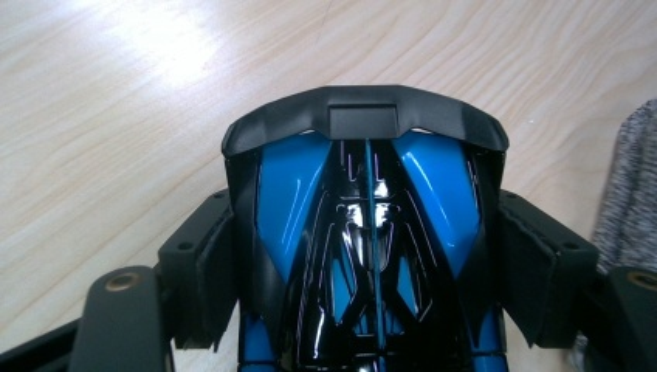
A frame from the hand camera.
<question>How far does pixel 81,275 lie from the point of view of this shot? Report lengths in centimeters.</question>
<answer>12.4cm.</answer>
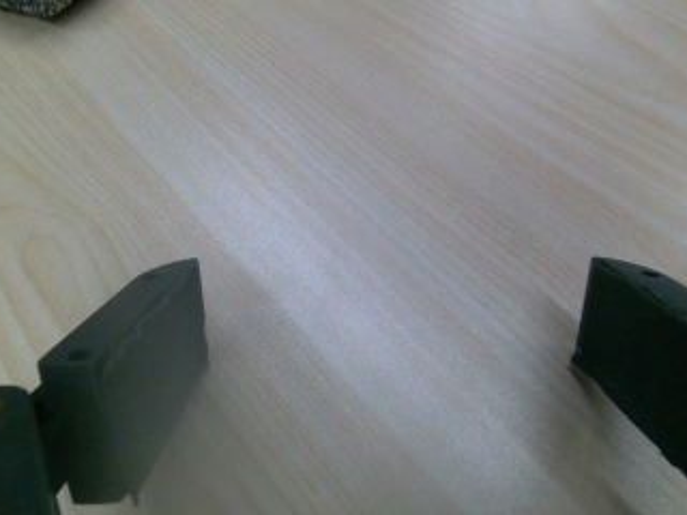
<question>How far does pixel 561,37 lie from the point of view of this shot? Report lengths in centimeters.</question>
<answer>15.0cm.</answer>
